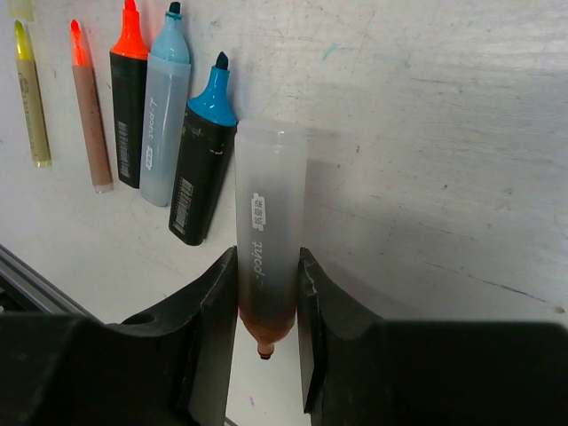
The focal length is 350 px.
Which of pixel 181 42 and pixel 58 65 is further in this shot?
pixel 58 65

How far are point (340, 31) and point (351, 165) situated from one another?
49 mm

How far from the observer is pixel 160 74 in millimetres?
165

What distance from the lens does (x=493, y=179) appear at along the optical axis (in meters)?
0.111

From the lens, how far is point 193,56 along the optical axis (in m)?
0.169

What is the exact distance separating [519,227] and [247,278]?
93 millimetres

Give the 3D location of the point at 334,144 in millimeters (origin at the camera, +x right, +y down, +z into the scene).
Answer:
(20, -30, 139)

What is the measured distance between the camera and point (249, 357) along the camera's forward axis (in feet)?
0.665

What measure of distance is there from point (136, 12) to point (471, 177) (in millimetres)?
173

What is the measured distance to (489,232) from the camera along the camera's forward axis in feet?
0.380

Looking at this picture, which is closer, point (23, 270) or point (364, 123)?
point (364, 123)

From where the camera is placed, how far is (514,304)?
0.117m

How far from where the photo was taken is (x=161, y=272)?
0.765 feet

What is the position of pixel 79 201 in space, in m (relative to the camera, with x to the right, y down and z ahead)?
(-0.163, -0.014, 0.274)

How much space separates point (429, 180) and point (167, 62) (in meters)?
0.128

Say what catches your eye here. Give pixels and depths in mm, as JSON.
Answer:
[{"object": "white table", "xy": [443, 133], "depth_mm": 116}]

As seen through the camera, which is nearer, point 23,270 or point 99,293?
point 99,293

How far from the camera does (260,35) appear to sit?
146 millimetres
